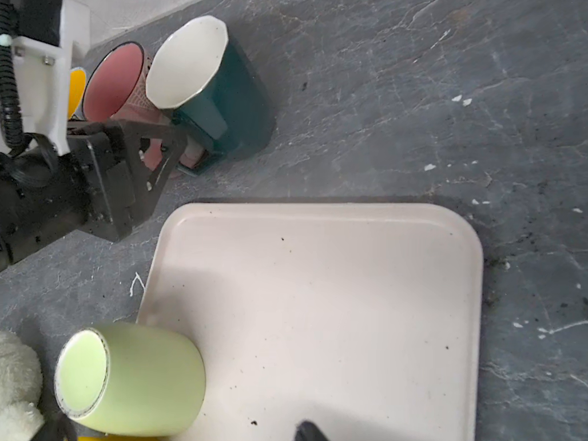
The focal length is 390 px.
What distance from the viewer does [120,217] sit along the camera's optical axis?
22.9cm

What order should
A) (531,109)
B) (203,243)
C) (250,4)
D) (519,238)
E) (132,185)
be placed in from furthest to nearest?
(250,4) → (203,243) → (531,109) → (519,238) → (132,185)

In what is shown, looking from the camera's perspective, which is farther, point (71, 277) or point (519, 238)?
point (71, 277)

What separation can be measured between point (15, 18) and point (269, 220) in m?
0.241

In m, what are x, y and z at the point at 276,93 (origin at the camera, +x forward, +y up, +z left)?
(0.407, 0.122, 0.022)

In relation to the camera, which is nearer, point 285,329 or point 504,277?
point 504,277

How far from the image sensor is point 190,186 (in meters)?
0.411

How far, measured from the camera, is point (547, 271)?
27.5cm

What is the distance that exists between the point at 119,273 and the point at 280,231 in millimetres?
201

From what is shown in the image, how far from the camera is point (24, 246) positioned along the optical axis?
0.193m

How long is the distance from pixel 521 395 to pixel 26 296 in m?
0.532

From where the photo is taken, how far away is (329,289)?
31.2 cm

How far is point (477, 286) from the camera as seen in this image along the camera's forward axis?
272mm

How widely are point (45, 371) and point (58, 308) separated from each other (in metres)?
0.072

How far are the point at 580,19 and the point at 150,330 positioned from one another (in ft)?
1.188

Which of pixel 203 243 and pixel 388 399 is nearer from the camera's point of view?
pixel 388 399

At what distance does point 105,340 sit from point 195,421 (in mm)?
113

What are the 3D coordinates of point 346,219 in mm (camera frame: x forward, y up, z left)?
(326, 0, -35)

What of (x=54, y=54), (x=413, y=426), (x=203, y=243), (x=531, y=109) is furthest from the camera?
(x=203, y=243)

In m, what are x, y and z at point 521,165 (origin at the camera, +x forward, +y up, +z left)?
(0.301, 0.034, -0.137)

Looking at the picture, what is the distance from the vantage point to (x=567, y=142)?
11.72 inches

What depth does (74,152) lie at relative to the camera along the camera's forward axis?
8.29 inches

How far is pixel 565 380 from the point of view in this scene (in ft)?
0.834
